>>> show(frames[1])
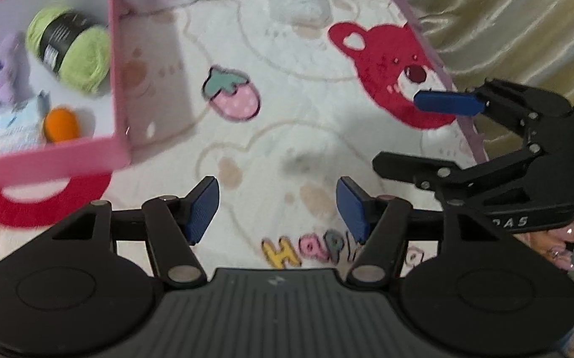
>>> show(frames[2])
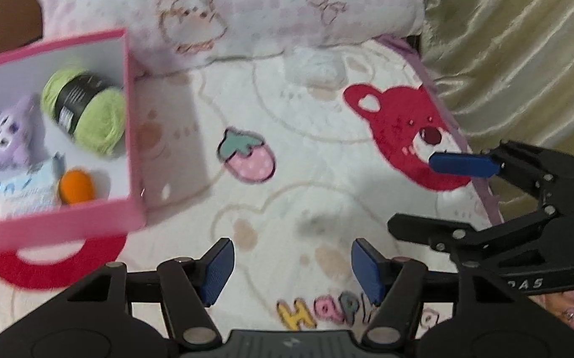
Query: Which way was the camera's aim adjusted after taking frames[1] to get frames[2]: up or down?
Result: up
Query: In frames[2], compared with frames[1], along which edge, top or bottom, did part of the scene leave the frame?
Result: bottom
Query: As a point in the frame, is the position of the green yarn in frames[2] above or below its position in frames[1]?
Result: below
